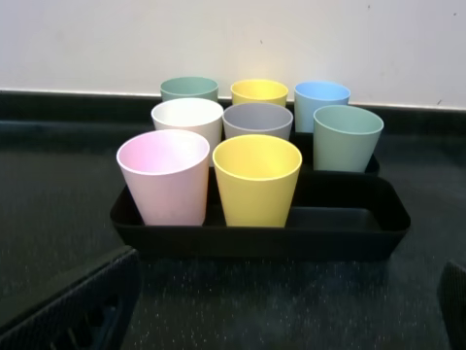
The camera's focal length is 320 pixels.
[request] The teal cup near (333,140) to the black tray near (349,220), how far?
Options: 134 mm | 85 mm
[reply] 85 mm
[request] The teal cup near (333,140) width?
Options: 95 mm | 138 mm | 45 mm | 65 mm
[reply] 65 mm
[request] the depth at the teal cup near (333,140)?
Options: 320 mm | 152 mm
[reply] 320 mm
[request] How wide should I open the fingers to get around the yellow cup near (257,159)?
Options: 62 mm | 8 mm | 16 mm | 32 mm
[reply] 62 mm
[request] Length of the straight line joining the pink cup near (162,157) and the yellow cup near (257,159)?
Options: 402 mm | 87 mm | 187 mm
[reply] 87 mm
